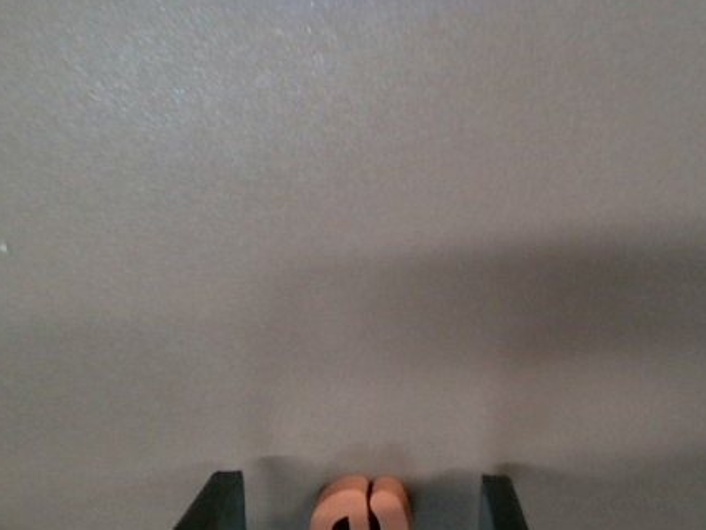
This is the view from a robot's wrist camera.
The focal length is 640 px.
Operator: Of the two, pixel (316, 73) and pixel (108, 444), which is closest to the camera?
Robot: The nearer one is pixel (316, 73).
Operator: Of the two, pixel (131, 436) and pixel (652, 314), which is closest to the camera?
Robot: The nearer one is pixel (652, 314).
Operator: How much distance lies between pixel (108, 444) and pixel (316, 73), point to point? In cm, please.
Robot: roughly 11.1 cm
Operator: How far off is pixel (477, 431) from whoever took this picture? In cm, please.
Robot: It's about 15.7 cm away.
Operator: depth from camera for pixel (114, 321)
In cm, please.
Robot: About 16.9 cm.
